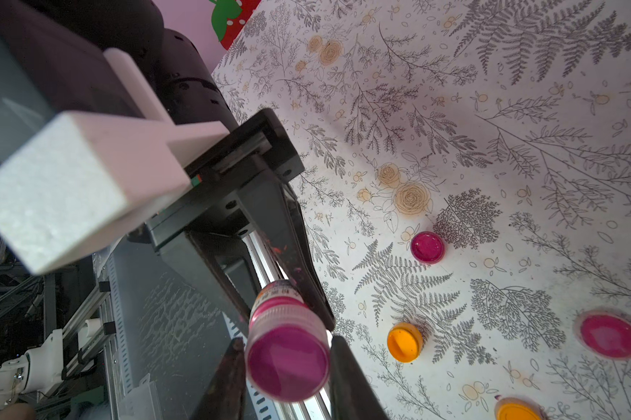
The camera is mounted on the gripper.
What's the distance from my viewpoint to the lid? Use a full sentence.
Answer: By my estimate, the lid is 8.4 centimeters from the camera.
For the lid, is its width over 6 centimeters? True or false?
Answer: false
